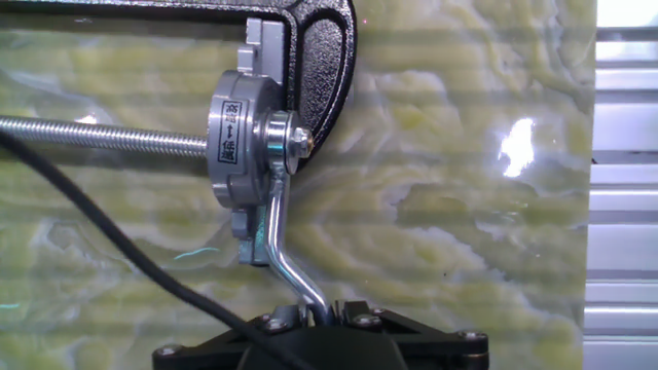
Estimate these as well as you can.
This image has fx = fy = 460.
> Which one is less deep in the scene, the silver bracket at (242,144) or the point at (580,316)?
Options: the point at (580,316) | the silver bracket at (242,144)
the silver bracket at (242,144)
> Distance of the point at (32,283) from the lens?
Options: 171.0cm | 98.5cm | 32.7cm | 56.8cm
32.7cm
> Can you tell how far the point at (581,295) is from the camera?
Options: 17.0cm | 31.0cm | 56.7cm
31.0cm
